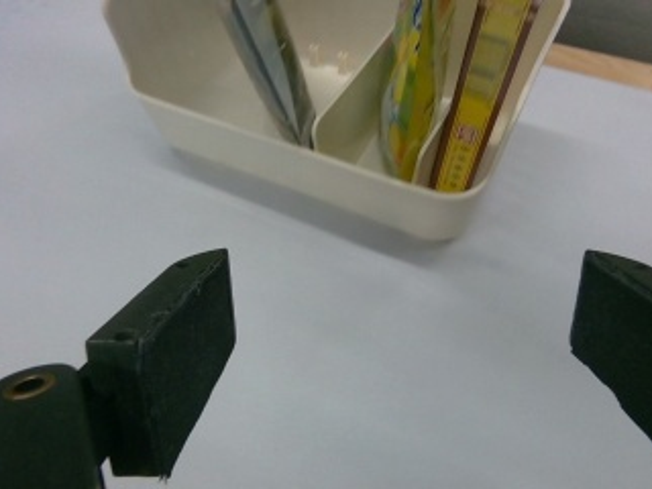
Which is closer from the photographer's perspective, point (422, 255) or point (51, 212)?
point (422, 255)

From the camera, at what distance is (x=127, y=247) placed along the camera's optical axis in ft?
0.87

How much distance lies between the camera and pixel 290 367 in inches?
8.49

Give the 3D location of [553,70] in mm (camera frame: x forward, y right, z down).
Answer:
(333, 179, -138)

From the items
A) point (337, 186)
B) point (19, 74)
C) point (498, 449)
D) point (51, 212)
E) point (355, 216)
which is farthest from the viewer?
point (19, 74)

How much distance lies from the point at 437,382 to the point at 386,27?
23.4cm

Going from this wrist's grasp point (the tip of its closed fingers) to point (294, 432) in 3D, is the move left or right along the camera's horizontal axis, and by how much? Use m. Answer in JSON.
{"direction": "left", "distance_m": 0.032}

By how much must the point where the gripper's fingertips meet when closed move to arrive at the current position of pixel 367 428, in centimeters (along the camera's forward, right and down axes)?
(8.5, 0.0, 7.6)

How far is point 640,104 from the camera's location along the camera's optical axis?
0.998 ft

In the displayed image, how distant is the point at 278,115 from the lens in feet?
0.77

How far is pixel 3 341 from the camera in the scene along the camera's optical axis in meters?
0.24

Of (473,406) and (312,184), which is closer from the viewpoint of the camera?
(473,406)

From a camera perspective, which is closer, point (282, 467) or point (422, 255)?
point (282, 467)

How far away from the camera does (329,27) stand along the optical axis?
1.060 feet

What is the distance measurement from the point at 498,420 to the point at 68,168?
0.30 m

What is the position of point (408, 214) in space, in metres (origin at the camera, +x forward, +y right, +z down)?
(0.229, 0.044, -0.015)

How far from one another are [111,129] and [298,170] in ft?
0.54

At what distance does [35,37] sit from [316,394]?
0.41 m

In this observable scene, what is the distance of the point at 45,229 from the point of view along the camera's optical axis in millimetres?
279

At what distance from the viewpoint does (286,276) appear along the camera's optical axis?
0.24 meters

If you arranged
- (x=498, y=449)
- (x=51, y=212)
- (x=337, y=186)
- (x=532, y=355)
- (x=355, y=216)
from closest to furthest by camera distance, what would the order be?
1. (x=498, y=449)
2. (x=532, y=355)
3. (x=337, y=186)
4. (x=355, y=216)
5. (x=51, y=212)

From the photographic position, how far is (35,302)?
0.817 ft

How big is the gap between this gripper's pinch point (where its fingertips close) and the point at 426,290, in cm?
12.8

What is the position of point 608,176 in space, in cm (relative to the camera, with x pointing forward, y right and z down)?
(26.9, 18.2, -4.4)

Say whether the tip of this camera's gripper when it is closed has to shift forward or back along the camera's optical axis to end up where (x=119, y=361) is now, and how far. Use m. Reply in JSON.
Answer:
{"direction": "back", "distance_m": 0.046}

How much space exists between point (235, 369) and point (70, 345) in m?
0.09

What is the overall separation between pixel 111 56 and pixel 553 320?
15.39 inches
